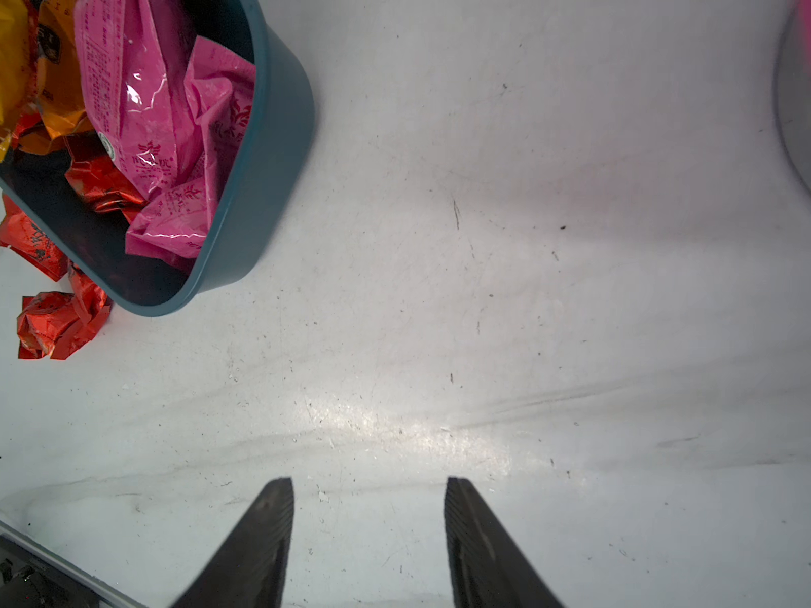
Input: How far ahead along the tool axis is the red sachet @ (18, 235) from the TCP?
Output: 188 millimeters or so.
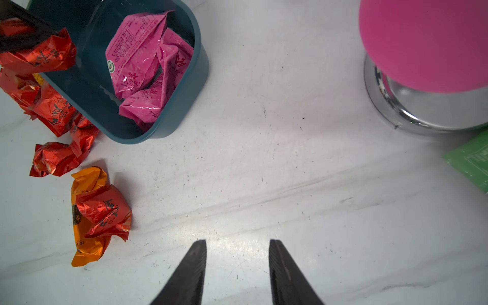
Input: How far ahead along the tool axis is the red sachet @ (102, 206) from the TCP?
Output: 110 millimeters or so.
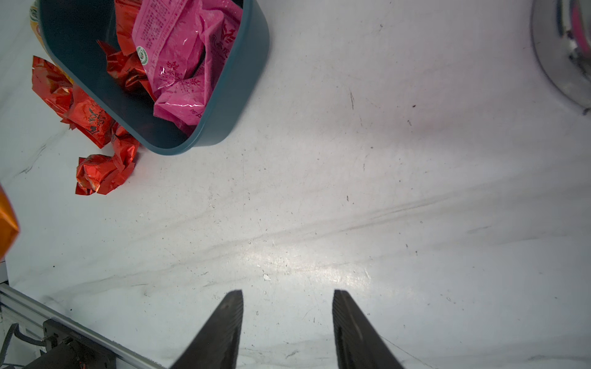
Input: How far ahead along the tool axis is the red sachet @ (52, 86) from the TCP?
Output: 227 millimeters or so.
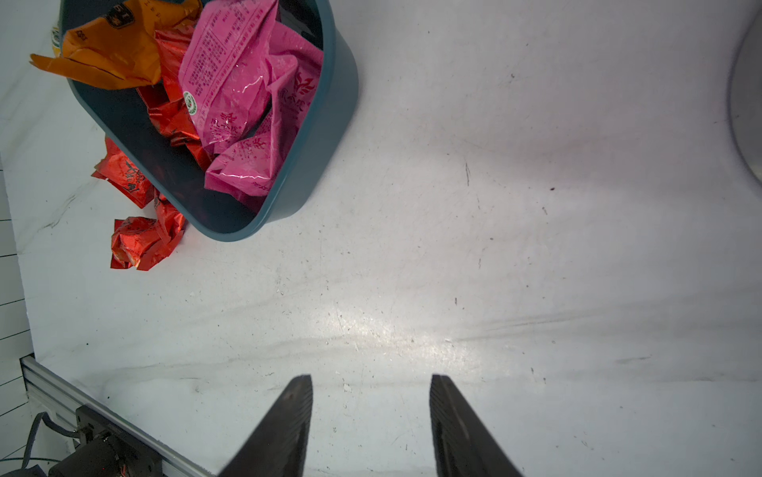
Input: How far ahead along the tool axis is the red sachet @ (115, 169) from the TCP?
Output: 192 millimeters or so.
